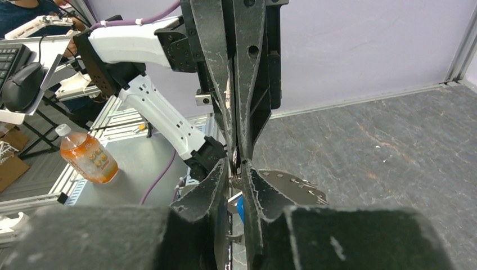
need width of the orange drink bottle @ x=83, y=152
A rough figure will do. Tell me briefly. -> Approximately 9 cm.
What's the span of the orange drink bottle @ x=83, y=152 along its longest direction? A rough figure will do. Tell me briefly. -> Approximately 20 cm.
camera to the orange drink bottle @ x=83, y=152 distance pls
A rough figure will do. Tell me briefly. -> 64 cm.
